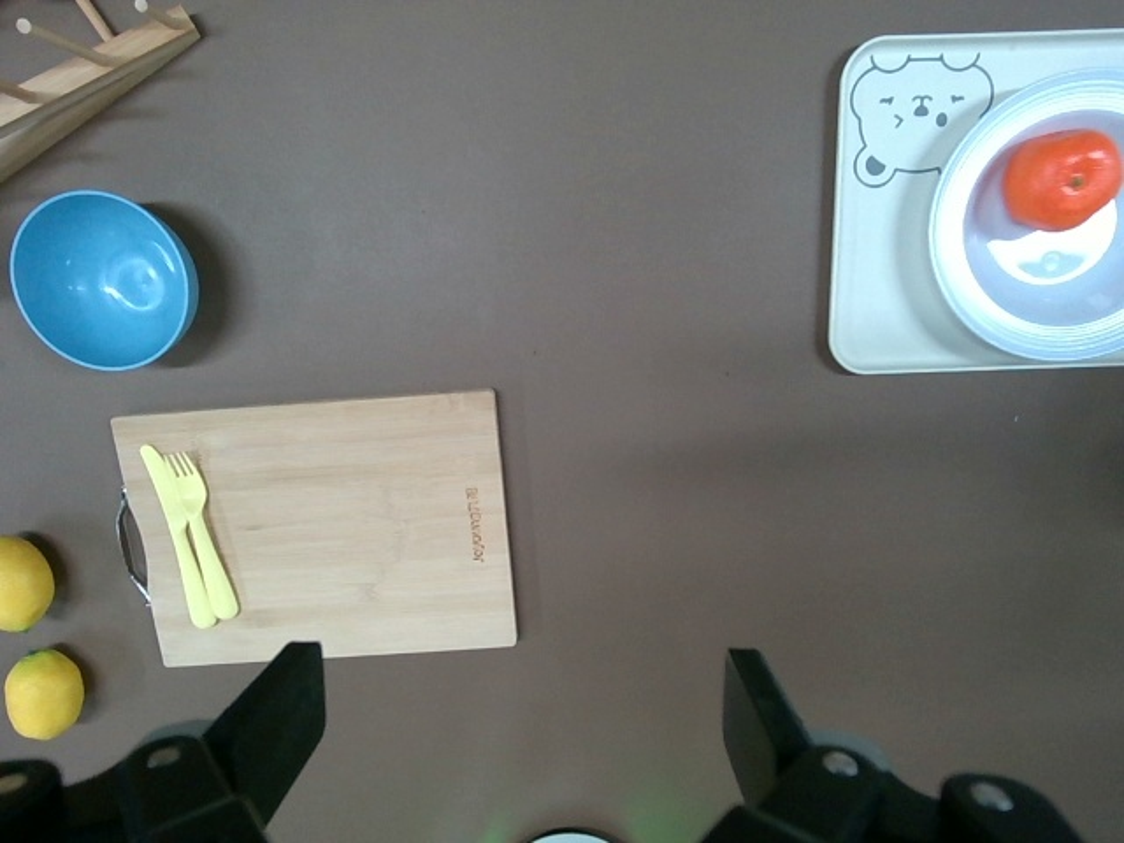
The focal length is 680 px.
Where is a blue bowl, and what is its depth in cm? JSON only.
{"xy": [102, 276], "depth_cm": 55.1}
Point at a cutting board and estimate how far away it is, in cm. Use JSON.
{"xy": [357, 517], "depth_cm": 60.2}
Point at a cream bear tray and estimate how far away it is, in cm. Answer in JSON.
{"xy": [915, 92], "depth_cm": 54.4}
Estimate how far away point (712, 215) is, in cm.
56.3
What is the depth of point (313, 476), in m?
0.593
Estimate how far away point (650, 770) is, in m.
0.673
